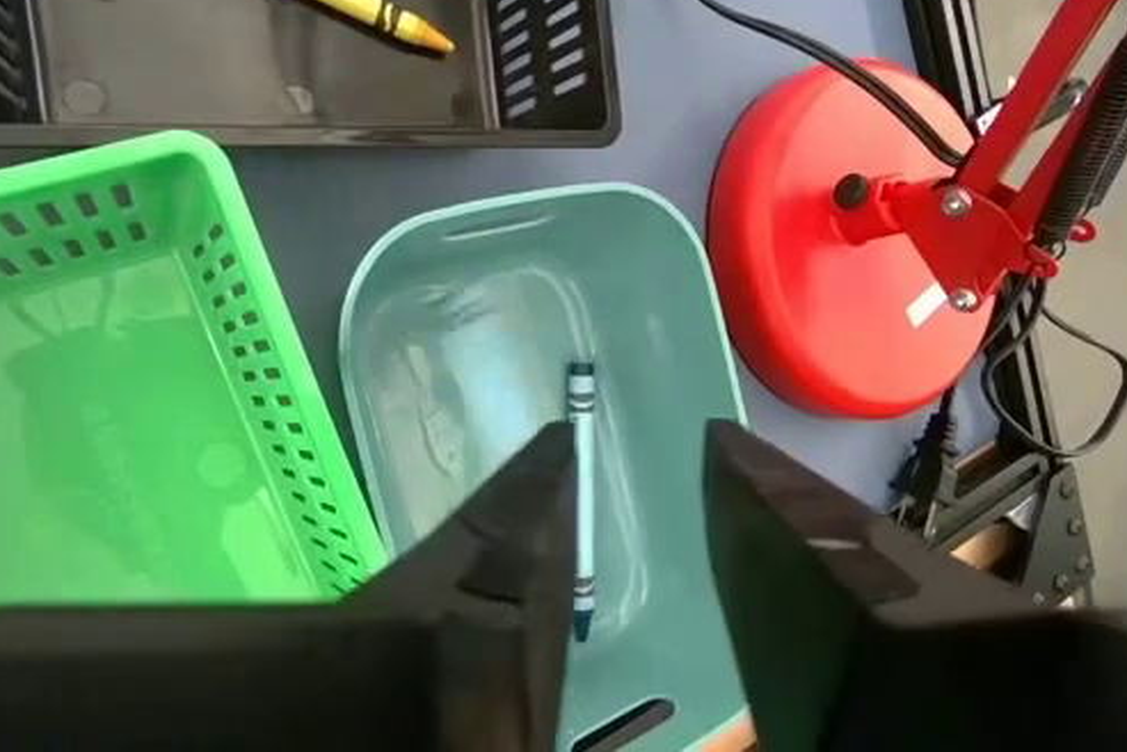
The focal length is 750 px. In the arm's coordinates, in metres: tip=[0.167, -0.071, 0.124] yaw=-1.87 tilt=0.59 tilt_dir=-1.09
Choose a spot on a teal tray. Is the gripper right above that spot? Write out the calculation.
Teal tray: at (417, 341)
Going straight down, the gripper lands at: (417, 413)
Error right in the image ~ 0.000 m
Error up in the image ~ 0.022 m
Image right, in the arm's axes = (cos(yaw), sin(yaw)) = (cos(-1.87), sin(-1.87)) = (-0.295, -0.956)
Image up, in the arm's axes = (-sin(yaw), cos(yaw)) = (0.956, -0.295)
Move = error right * image right + error up * image up = 0.000 * (-0.295, -0.956) + 0.022 * (0.956, -0.295) = (0.021, -0.006) m
New position = tip + move = (0.167, -0.071) + (0.021, -0.006) = (0.188, -0.077) m
Length of the move = sqrt(0.021**2 + (-0.006)**2) = 0.022 m
Lined up (within 0.02 m)? 0.022 >= 0.02, so no
